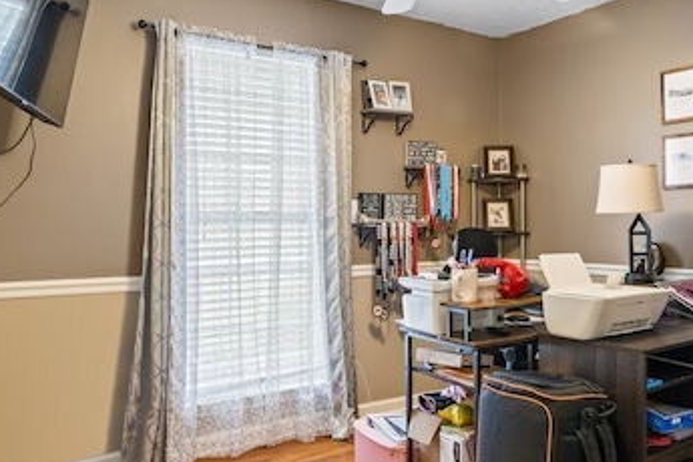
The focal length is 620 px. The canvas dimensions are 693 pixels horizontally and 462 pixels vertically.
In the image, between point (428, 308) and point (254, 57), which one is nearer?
point (428, 308)

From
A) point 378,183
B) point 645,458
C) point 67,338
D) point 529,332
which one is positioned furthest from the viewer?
point 378,183

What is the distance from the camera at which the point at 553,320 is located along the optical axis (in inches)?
83.3

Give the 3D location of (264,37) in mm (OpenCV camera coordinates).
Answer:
(-421, -1052, 3474)

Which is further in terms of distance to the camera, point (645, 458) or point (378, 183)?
point (378, 183)

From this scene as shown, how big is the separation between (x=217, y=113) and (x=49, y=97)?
2.91 ft

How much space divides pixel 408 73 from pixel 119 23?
163 centimetres

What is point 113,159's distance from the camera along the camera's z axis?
10.5 feet

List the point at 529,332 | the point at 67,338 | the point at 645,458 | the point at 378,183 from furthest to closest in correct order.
the point at 378,183 > the point at 67,338 > the point at 529,332 > the point at 645,458

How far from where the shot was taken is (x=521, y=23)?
3919mm

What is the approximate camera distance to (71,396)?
3.11 m

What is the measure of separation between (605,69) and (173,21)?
2.37 m

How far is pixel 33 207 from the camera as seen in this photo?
119 inches

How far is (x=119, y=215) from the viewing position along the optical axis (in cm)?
320

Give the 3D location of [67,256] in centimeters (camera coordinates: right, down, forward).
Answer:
(-123, 11, 310)

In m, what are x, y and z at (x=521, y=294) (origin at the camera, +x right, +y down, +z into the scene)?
(0.72, 0.26, 2.46)

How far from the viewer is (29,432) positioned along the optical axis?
3.03 metres

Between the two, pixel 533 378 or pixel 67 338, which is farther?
pixel 67 338

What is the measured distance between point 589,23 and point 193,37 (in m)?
2.25

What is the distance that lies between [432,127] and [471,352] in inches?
82.3

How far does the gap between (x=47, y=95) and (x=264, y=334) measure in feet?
5.02

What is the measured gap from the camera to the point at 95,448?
3.16 meters

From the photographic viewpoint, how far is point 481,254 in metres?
3.84
